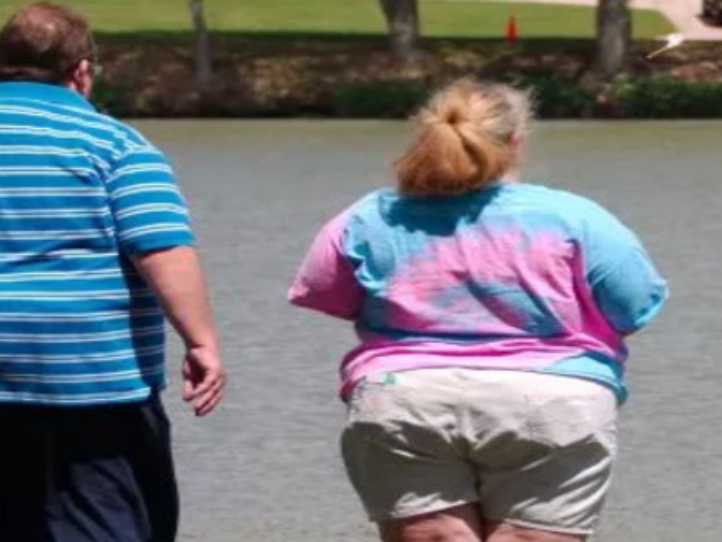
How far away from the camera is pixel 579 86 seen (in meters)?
45.0

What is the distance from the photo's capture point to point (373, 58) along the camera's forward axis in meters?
47.0

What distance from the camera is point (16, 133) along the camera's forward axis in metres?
7.25

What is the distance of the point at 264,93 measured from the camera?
1790 inches

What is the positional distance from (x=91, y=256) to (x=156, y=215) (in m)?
0.17

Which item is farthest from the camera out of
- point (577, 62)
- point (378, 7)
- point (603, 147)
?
point (378, 7)

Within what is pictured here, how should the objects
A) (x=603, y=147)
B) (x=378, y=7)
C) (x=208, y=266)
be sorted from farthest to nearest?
(x=378, y=7) > (x=603, y=147) > (x=208, y=266)

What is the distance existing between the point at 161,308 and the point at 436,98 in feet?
2.75

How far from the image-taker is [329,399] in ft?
54.3

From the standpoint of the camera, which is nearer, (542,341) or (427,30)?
(542,341)

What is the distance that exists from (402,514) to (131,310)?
86 centimetres

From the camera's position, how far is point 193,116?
4473 centimetres

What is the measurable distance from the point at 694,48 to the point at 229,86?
740 centimetres

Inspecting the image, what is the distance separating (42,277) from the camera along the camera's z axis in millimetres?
7171

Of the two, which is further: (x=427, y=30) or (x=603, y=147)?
(x=427, y=30)

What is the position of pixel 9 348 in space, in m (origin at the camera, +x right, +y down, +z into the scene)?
(-0.78, 0.17, 7.16)

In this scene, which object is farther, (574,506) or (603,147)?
(603,147)

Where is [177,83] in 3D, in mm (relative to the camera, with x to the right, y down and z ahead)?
(-2613, -2678, 45701)

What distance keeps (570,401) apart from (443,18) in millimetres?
47279

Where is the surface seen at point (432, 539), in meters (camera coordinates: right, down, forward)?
(0.17, 0.64, 7.62)

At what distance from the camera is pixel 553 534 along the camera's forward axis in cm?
758

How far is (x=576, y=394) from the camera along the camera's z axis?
7467mm

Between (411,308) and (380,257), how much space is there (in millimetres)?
144
